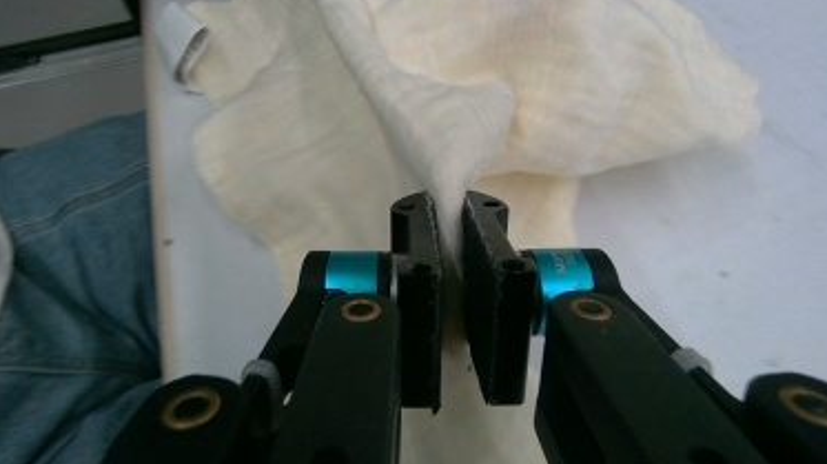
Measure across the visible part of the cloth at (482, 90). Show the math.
Physical size ≈ 22.1 cm
Edges: (196, 133), (724, 55)
Size in the image = √((724 - 196)² + (133 - 55)²) = 534 px
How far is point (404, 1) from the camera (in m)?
0.180
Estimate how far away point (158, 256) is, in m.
0.197
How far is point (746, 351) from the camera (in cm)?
15.8
